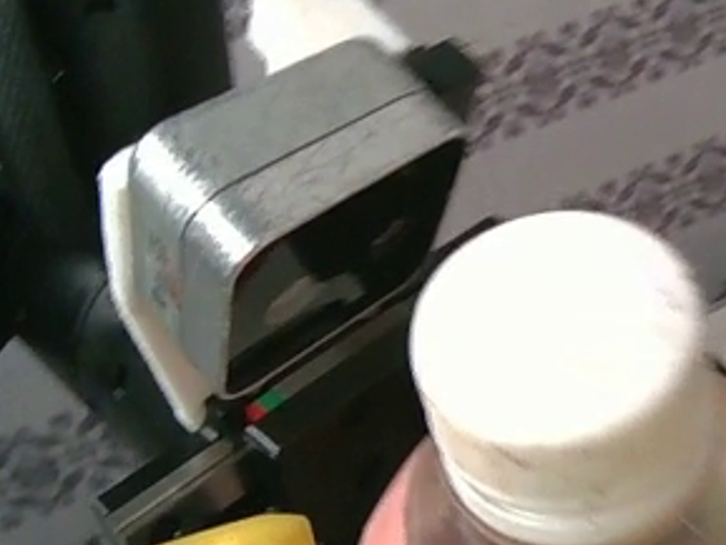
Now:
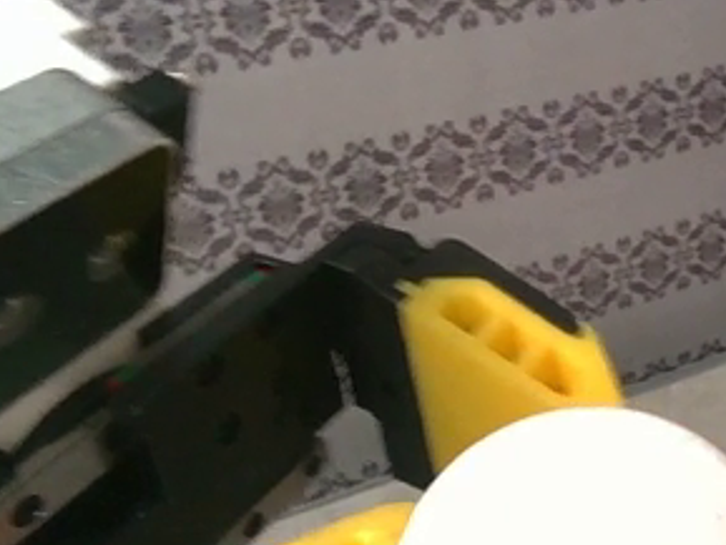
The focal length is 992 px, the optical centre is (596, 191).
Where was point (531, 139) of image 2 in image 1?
[625, 39]
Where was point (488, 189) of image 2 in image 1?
[590, 95]
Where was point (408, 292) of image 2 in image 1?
moved
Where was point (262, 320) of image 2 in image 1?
moved
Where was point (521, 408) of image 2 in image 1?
hidden
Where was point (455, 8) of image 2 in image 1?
out of view
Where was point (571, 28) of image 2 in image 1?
out of view
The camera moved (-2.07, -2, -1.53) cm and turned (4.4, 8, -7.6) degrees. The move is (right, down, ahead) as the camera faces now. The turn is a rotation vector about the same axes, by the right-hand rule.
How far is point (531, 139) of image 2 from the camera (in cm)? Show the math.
In image 1: (625, 39)
Lens distortion: small
Without the rotation = (625, 39) rotated by (-4.4, -8, 7.6) degrees = (502, 112)
Disparity in x = 502 - 531 = -29 px
Pixels from centre = 502 - 596 = -94 px
Depth = (focal length * move right - pixels from centre * move ahead) / disparity = (992 * (-2.07) - (-94) * (-1.53)) / (-29) = (-2053.44 - 143.82) / (-29) = -2197.26 / (-29) = 75.8 cm
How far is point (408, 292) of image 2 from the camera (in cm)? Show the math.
In image 1: it moved, so can't triangulate
Estimated depth: about 20.9 cm
